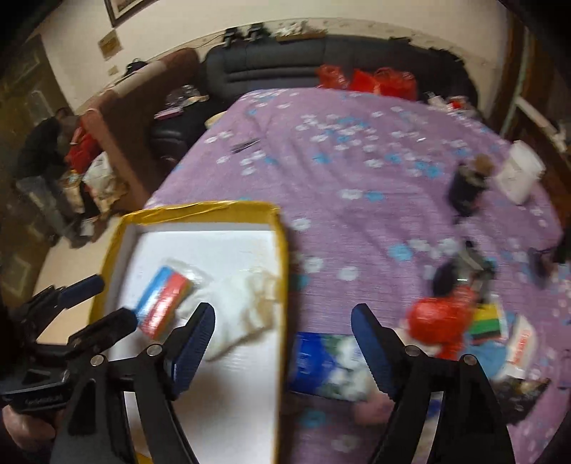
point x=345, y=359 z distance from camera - 5.8 inches
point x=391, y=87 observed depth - 28.7 inches
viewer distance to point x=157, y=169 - 47.1 inches
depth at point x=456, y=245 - 8.7 inches
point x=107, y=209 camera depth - 50.3 inches
